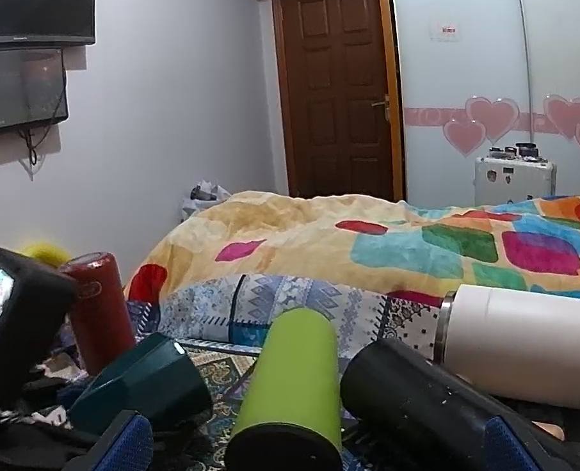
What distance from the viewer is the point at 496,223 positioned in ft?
2.454

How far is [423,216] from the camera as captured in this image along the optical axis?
3.515ft

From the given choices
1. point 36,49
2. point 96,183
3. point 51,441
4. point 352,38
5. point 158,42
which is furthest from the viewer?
point 352,38

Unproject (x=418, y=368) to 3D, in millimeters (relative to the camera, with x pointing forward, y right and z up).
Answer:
(215, 76, -77)

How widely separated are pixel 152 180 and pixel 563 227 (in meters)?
1.648

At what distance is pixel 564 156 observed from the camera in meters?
1.667

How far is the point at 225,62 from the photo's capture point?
234.6 centimetres

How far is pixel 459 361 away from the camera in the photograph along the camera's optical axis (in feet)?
0.806

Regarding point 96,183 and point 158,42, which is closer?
point 96,183

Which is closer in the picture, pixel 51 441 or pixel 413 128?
pixel 51 441

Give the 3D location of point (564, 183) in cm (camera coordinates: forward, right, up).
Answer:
(169.4, 140.5, 33.8)

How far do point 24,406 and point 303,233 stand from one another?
568mm

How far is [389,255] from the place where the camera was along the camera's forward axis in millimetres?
605

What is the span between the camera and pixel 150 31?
1697 mm

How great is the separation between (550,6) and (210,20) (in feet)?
6.283

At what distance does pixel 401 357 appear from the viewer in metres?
0.229

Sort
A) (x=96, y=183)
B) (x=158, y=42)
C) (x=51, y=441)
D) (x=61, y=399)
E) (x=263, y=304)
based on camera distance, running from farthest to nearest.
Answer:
(x=158, y=42), (x=96, y=183), (x=263, y=304), (x=61, y=399), (x=51, y=441)

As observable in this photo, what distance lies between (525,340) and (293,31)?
2.939m

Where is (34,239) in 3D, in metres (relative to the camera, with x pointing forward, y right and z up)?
(1.196, -0.900, 0.028)

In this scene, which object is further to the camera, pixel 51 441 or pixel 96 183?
pixel 96 183

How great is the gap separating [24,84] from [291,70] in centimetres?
205.4

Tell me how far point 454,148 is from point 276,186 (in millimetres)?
1446

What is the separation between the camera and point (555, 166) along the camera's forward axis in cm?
154.8
